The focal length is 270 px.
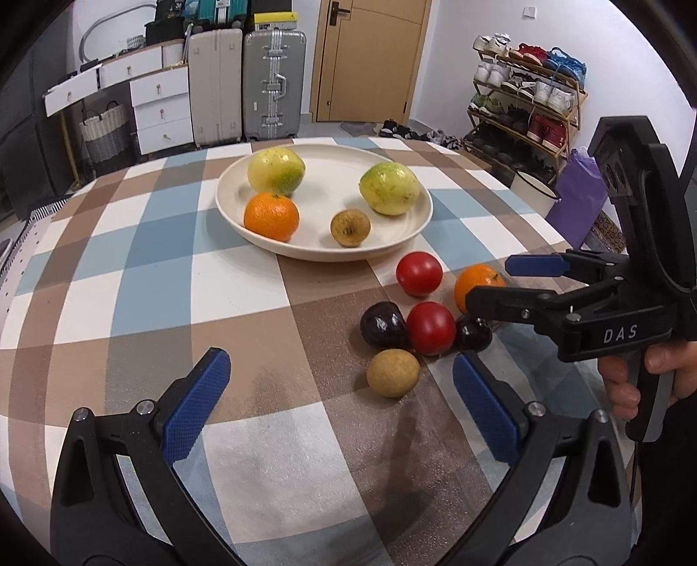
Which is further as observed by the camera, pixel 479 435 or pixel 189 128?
pixel 189 128

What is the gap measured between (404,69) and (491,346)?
2.437 metres

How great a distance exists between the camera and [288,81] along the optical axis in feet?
3.910

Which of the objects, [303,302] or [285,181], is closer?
[303,302]

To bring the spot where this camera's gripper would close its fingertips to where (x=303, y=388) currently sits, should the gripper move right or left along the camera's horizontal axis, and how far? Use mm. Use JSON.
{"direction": "left", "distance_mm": 19}

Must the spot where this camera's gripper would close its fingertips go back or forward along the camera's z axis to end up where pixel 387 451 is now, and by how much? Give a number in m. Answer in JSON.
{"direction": "back", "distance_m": 0.020}

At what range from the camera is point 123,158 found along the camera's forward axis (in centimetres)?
110.5

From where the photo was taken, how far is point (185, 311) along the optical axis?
0.152 m

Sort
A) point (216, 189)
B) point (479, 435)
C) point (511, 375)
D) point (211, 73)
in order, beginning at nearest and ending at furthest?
point (479, 435), point (511, 375), point (216, 189), point (211, 73)

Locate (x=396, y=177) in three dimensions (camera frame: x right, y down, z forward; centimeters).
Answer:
(4.7, -8.0, 21.3)

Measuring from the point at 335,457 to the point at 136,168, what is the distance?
42.6cm

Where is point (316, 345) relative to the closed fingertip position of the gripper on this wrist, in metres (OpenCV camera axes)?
(-0.014, 0.007, 0.020)

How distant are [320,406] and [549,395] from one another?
160 mm

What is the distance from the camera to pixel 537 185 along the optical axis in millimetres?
988

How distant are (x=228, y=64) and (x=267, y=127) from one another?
466mm

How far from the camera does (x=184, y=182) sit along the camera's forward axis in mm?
262

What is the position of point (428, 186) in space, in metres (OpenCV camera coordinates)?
(0.112, -0.109, 0.316)

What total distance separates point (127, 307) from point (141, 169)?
0.852 feet

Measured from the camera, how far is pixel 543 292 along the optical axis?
0.353 feet

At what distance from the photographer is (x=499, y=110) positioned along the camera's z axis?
1.143 m

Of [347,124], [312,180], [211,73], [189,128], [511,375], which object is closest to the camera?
[511,375]

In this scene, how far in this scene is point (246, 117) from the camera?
4.191ft

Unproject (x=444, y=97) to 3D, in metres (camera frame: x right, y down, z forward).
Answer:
(0.840, -1.420, 1.717)

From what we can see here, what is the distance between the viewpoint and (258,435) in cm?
10.9

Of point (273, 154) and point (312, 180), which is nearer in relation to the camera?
point (273, 154)

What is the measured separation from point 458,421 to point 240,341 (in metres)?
0.134

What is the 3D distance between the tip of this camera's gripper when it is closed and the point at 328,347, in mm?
23
